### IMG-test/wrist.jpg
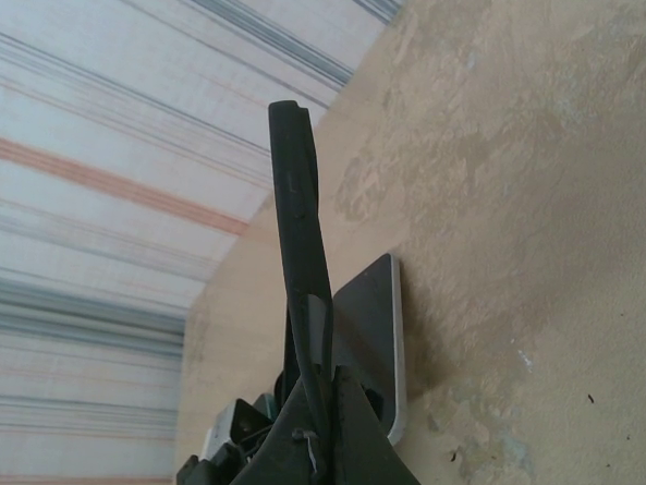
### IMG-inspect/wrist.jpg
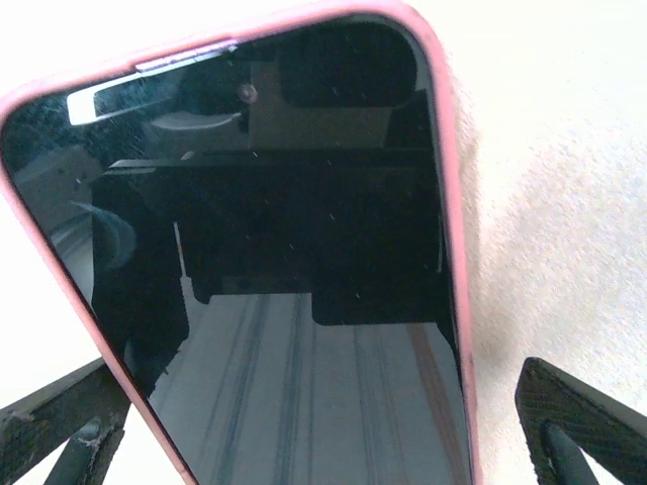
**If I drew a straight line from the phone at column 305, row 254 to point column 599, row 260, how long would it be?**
6.5cm

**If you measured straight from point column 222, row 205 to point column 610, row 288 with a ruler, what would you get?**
8.7cm

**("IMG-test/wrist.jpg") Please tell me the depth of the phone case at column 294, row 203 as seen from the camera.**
10.5cm

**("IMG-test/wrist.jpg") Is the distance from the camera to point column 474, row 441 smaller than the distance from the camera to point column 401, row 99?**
Yes

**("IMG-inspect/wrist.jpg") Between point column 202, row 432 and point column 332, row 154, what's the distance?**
7.1cm

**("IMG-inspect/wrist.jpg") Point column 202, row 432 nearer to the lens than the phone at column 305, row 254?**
No

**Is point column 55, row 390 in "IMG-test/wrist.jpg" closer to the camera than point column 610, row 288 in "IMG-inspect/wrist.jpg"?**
No

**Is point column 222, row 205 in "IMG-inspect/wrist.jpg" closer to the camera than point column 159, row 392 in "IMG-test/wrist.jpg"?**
Yes

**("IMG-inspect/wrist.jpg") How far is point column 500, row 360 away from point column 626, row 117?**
5.9cm

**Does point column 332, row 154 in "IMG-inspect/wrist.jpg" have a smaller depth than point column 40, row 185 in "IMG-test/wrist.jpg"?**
Yes

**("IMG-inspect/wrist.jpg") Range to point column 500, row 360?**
9.8cm

